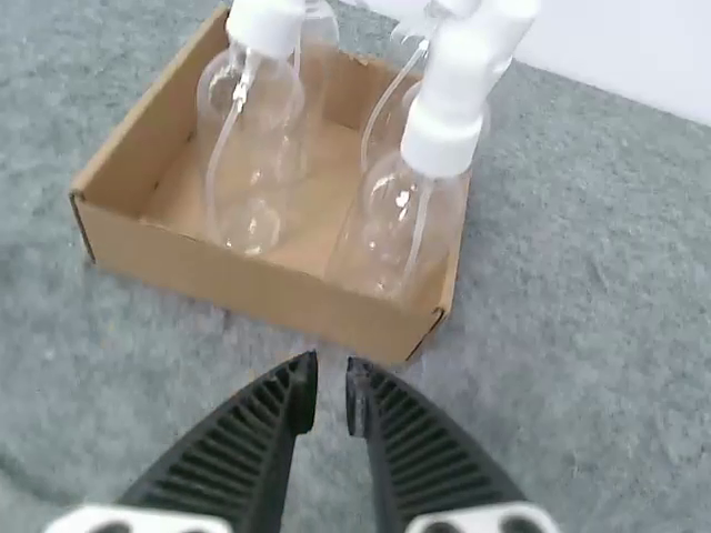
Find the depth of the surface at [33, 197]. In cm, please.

about 25.3 cm

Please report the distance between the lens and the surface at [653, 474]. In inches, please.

about 10.2 in

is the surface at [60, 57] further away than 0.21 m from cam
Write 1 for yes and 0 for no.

1

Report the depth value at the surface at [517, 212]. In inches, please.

about 13.3 in

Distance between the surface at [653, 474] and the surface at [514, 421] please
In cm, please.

about 7.8 cm

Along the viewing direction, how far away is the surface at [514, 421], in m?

about 0.255 m

